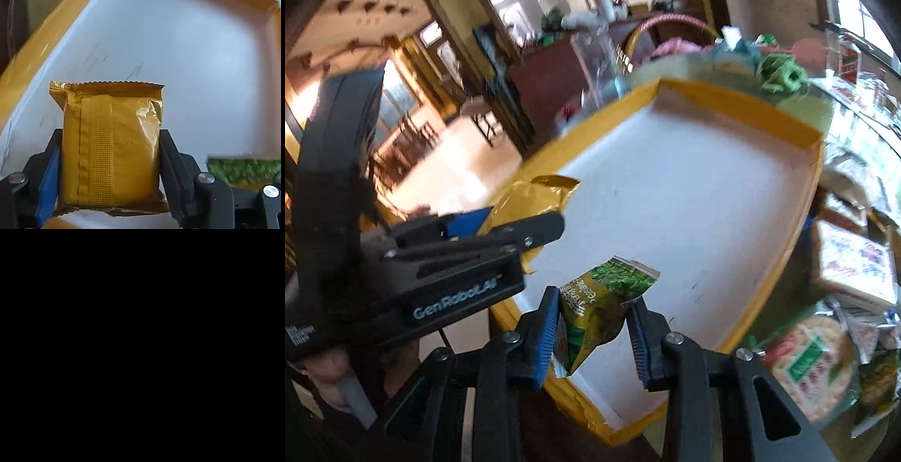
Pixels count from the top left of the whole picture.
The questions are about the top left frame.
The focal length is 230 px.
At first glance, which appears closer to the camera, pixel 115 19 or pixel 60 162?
pixel 60 162

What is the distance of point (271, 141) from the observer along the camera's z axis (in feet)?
0.831

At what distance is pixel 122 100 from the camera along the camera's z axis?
0.113m

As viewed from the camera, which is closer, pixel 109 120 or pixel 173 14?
pixel 109 120

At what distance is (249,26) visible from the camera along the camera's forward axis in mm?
330

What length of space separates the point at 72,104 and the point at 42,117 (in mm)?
129

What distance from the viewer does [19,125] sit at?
21.2 cm

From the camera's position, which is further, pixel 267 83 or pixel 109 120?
pixel 267 83

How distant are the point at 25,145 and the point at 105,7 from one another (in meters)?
0.207

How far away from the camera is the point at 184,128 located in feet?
0.774

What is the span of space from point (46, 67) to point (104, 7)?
0.390 ft

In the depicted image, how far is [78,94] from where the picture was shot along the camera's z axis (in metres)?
0.113

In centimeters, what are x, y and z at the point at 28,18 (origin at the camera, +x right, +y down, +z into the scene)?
(-15.6, -13.1, 26.8)

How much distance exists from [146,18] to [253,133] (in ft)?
0.666

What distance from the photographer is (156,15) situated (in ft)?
0.956

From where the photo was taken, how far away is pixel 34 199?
72 mm

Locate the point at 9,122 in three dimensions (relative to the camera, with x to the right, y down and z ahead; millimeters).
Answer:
(-134, 13, 209)

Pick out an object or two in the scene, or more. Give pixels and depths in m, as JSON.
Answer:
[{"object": "tray", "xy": [187, 32], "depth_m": 0.291}, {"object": "gold packet", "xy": [110, 147], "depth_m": 0.102}]
